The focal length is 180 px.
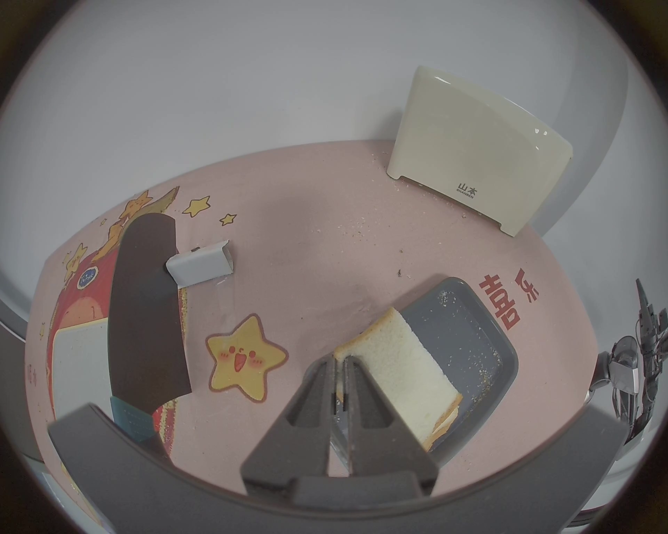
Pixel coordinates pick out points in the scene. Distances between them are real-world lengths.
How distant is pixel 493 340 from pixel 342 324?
137 millimetres

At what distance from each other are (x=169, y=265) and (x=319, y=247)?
138 millimetres

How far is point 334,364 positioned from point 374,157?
33.6 centimetres

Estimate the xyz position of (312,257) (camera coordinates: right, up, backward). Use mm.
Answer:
(-19, 10, -168)

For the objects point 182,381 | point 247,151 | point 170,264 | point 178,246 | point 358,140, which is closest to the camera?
point 182,381

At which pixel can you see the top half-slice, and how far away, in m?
(400, 371), 0.080 m

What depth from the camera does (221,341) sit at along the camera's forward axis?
12.1cm

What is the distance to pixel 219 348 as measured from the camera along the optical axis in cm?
11.8

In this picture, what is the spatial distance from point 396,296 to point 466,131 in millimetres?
213

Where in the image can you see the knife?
[146, 305]

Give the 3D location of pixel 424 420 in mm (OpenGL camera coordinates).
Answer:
(46, -78, -70)

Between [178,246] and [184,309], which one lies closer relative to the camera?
[184,309]

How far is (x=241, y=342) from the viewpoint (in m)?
0.122

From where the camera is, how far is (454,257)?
0.178m

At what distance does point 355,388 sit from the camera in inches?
2.45

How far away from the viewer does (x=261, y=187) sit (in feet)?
0.750

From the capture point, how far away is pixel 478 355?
0.118 m

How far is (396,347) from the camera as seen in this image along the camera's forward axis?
8.6 centimetres

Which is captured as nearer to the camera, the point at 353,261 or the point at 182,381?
the point at 182,381
